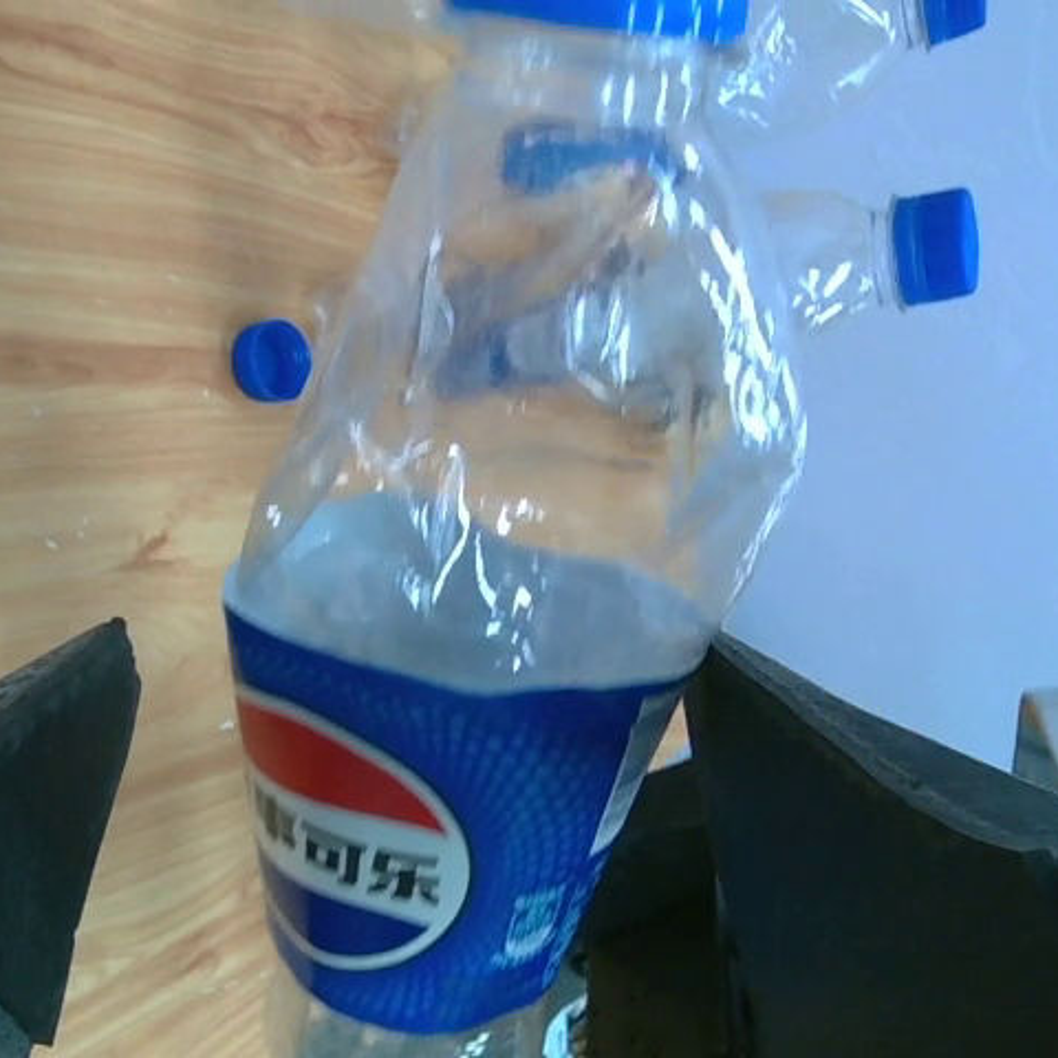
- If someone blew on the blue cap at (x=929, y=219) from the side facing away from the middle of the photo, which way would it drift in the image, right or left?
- Left
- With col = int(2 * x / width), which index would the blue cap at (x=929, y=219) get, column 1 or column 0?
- Column 1
